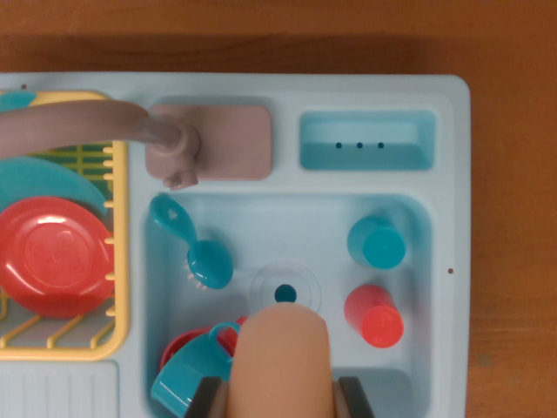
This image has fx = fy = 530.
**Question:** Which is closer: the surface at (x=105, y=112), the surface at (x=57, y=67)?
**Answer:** The surface at (x=105, y=112).

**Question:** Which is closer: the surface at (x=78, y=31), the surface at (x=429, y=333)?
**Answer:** The surface at (x=429, y=333).

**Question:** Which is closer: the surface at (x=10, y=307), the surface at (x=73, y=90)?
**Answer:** The surface at (x=73, y=90).

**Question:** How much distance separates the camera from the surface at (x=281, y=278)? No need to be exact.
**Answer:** 431 mm.

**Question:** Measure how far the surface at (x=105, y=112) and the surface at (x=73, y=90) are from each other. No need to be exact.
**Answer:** 162 mm.

